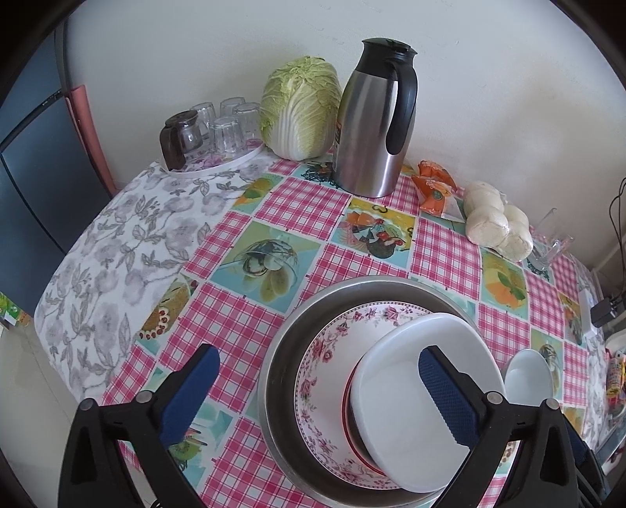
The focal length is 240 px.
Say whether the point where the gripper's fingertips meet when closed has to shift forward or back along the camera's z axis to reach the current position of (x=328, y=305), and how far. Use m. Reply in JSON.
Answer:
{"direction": "forward", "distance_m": 0.097}

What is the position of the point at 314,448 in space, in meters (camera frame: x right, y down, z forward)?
(-0.002, 0.138, 0.157)

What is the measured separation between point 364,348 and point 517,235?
0.332 m

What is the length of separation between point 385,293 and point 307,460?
0.175 m

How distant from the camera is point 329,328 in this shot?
0.215 m

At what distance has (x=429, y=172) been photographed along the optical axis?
1.319 feet

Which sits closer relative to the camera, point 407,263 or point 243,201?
point 407,263

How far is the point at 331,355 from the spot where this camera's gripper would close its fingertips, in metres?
0.098

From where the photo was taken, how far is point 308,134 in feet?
1.219

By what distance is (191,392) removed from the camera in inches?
3.01

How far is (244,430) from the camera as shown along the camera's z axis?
204mm

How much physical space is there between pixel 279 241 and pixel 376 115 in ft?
0.773

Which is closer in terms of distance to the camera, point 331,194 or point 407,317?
point 407,317

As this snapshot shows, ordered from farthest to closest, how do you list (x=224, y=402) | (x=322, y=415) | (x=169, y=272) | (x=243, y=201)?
(x=243, y=201) → (x=169, y=272) → (x=224, y=402) → (x=322, y=415)

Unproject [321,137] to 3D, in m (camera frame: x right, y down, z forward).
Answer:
(0.008, -0.252, 0.389)

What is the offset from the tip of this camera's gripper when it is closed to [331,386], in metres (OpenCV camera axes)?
(0.014, 0.068, 0.075)

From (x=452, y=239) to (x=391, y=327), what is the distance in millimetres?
224

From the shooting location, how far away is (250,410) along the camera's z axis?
21.7 centimetres

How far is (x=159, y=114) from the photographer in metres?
0.578

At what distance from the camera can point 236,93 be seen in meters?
0.477

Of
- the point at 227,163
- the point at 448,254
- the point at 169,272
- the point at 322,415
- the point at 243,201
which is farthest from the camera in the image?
the point at 227,163

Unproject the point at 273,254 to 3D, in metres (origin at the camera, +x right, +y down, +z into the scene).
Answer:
(-0.059, -0.029, 0.324)

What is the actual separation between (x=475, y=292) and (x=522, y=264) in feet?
0.595

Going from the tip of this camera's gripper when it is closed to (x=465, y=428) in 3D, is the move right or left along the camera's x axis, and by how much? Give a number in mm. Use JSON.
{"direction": "right", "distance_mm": 53}

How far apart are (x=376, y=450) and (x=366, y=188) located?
0.382 metres

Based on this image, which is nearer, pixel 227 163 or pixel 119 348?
pixel 119 348

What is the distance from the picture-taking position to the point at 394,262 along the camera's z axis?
0.328 metres
